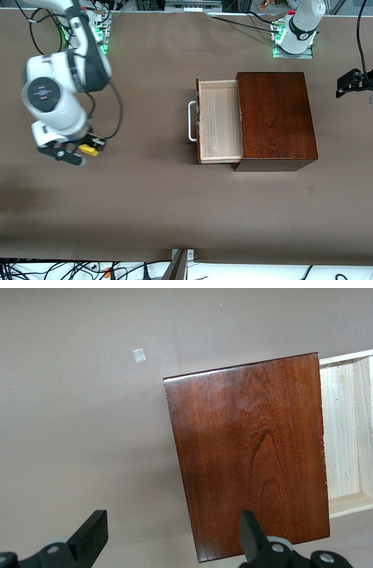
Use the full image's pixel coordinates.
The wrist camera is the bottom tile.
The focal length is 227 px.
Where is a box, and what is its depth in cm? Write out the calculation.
Pixel: (251, 451)
Opposite edges: (180, 470), (323, 446)
Apparent size = sqrt((323 - 180)^2 + (470 - 446)^2) = 145 px
Real size: about 25.1 cm
Depth = focal length * real size / apparent size = 227 * 25.1 / 145 = 39.3 cm
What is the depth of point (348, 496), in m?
0.508
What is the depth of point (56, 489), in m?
0.592
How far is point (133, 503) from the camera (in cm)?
60.8
